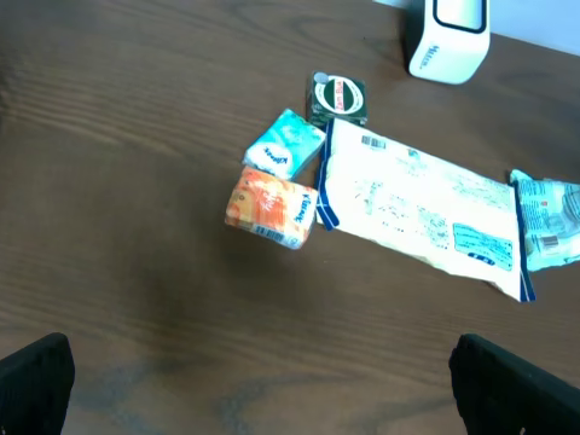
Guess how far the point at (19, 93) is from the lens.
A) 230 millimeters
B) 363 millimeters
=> B)
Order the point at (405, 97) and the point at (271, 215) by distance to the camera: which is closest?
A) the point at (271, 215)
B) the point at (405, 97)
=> A)
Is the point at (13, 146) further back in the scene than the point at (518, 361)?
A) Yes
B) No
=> A)
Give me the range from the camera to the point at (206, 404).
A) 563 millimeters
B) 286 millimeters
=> B)
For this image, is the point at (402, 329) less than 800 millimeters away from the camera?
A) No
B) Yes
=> B)
